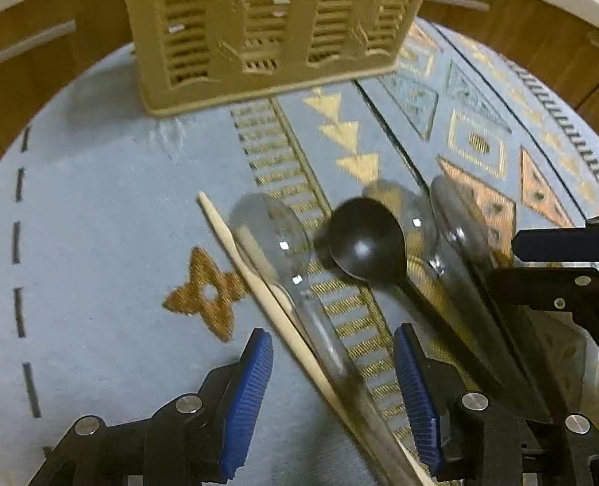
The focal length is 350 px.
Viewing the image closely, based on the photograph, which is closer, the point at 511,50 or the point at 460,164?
the point at 460,164

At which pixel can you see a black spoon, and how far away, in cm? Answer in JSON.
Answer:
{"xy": [365, 242], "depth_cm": 15.8}

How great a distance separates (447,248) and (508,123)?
145 millimetres

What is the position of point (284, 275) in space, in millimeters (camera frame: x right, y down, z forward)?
(-7, 15, 161)

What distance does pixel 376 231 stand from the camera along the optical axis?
0.160 m

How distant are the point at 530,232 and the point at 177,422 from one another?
182mm

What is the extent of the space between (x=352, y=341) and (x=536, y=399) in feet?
0.357

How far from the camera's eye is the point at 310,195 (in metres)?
0.182

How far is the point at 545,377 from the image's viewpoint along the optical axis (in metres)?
0.149

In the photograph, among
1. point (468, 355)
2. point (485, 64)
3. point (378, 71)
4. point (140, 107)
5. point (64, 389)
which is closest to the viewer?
point (64, 389)

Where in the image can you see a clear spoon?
(273,236)

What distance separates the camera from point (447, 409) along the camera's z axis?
0.243ft

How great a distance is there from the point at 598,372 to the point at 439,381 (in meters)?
0.169

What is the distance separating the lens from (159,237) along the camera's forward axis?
0.535 feet

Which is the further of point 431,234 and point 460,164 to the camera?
point 460,164

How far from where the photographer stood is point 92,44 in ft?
0.792

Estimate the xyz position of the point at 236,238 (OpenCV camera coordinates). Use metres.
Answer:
(-0.030, -0.002, 0.167)

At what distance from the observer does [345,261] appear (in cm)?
15.7

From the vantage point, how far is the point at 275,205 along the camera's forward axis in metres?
0.177

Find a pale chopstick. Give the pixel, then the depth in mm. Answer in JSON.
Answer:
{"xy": [292, 336], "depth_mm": 148}
